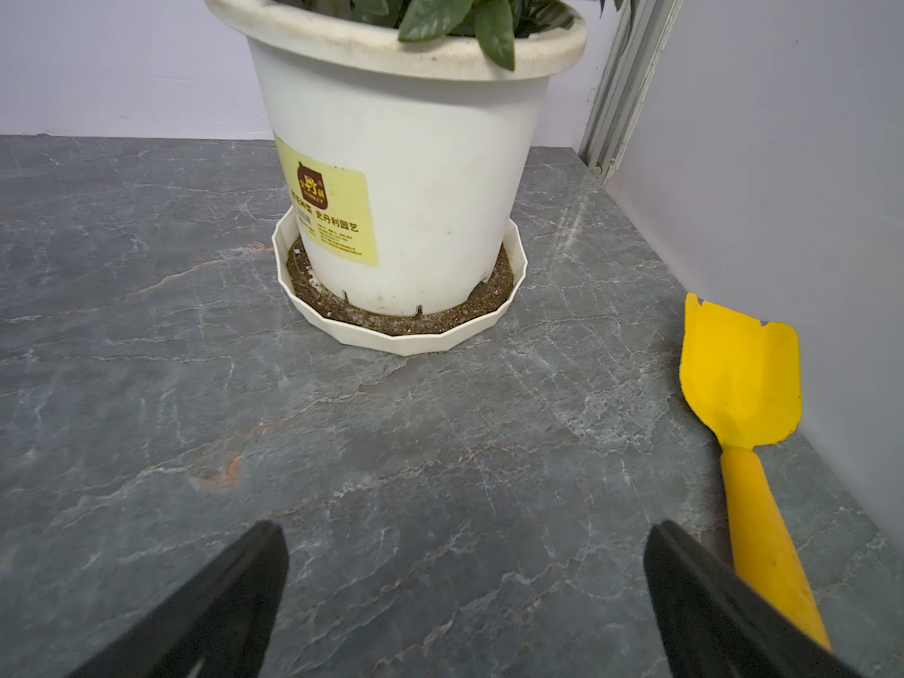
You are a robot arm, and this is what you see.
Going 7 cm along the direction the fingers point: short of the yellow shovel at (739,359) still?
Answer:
Yes.
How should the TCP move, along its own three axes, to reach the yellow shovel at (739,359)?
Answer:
Move the gripper 0.171 m to the right, 0.033 m down and 0.142 m forward.
